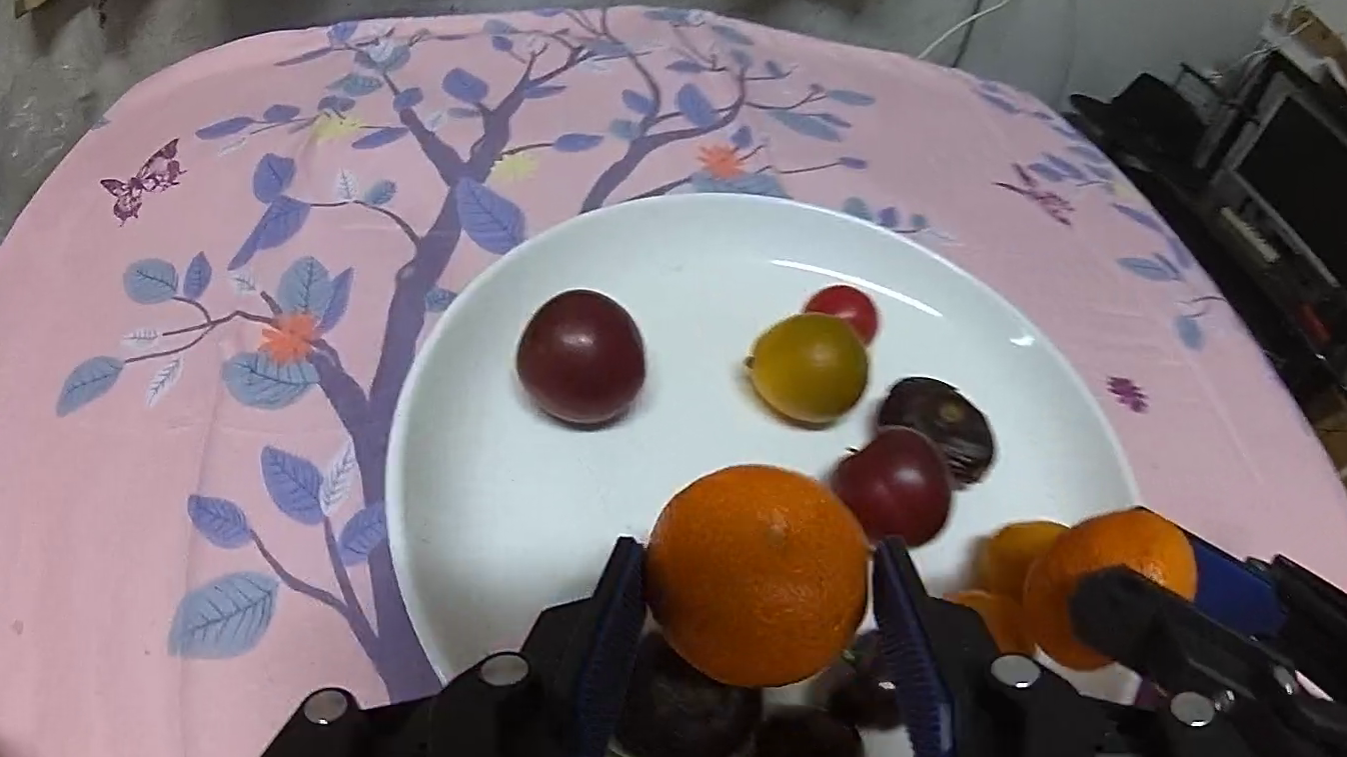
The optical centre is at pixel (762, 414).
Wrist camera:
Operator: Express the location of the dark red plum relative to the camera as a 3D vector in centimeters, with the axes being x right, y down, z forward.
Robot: (-5.3, -1.3, 17.7)
